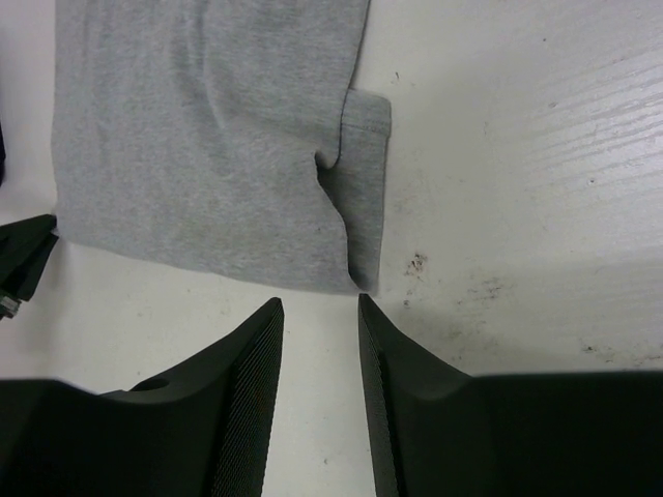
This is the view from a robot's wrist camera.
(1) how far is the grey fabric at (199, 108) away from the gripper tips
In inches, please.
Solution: 6.9 inches.
